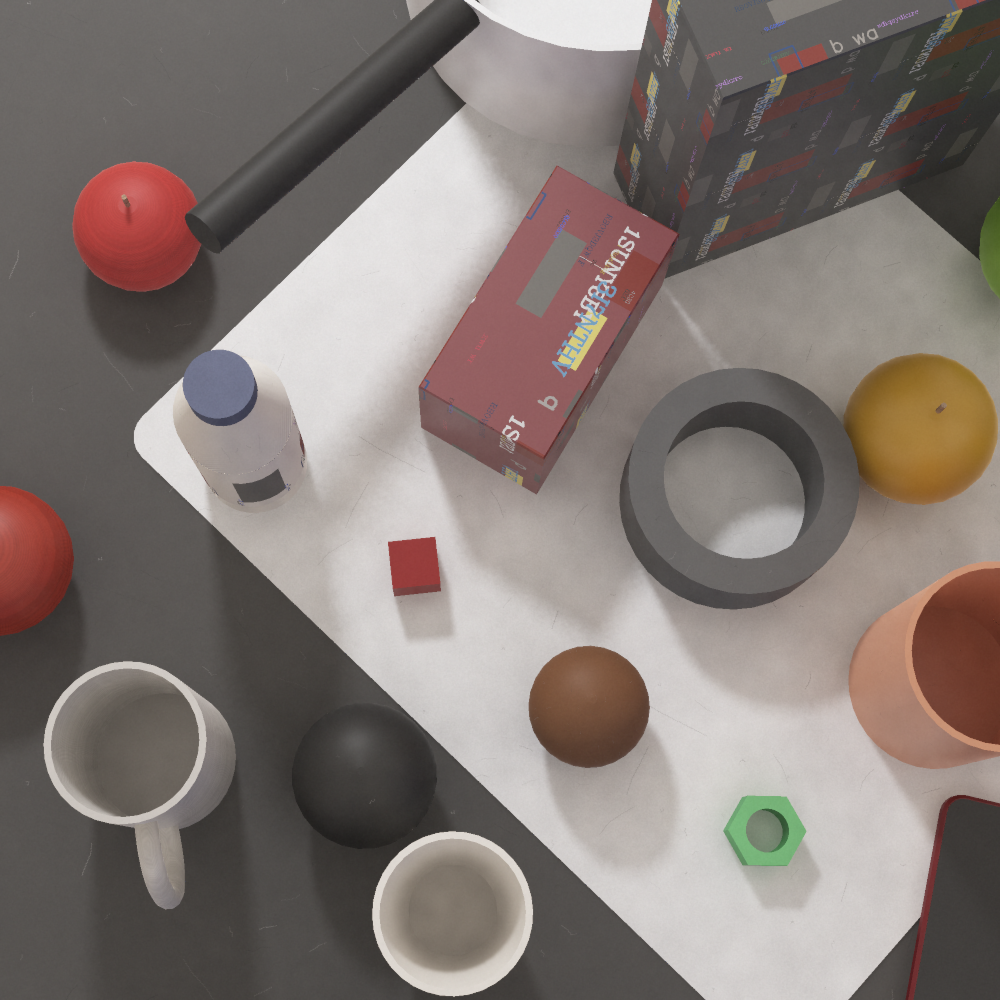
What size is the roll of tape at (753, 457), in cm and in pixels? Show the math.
Actual size ≈ 11.7 cm
Edge pixels: (692, 601), (787, 378)
Size in the image = sqrt((787 - 692)^2 + (601 - 378)^2) = 242 px
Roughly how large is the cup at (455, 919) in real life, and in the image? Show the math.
Actual size ≈ 6.8 cm
Edge pixels: (416, 841), (489, 986)
Size in the image = sqrt((489 - 416)^2 + (986 - 841)^2) = 162 px
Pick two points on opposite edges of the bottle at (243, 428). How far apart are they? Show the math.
Actual size ≈ 4.9 cm
Edge pixels: (190, 455), (290, 405)
Size in the image = sqrt((290 - 190)^2 + (455 - 405)^2) = 112 px
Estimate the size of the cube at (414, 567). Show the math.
Actual size ≈ 2.6 cm
Edge pixels: (411, 539), (417, 593)
Size in the image = sqrt((417 - 411)^2 + (593 - 539)^2) = 54 px
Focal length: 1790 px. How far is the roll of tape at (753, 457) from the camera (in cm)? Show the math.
Depth = focal length * actual size / size in the image = 1790 * 11.7 / 242 = 86.5 cm
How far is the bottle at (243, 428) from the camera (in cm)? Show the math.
Depth = focal length * actual size / size in the image = 1790 * 4.9 / 112 = 78.3 cm
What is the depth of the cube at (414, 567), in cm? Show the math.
Depth = focal length * actual size / size in the image = 1790 * 2.6 / 54 = 86.2 cm
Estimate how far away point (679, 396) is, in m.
0.850
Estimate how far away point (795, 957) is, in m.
0.843
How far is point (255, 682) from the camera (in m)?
0.865
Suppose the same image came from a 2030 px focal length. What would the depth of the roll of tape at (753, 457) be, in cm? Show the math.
Depth = focal length * actual size / size in the image = 2030 * 11.7 / 242 = 98.1 cm
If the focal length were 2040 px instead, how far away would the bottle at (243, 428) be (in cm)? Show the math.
Depth = focal length * actual size / size in the image = 2040 * 4.9 / 112 = 89.2 cm
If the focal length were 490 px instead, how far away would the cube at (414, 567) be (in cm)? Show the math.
Depth = focal length * actual size / size in the image = 490 * 2.6 / 54 = 23.6 cm
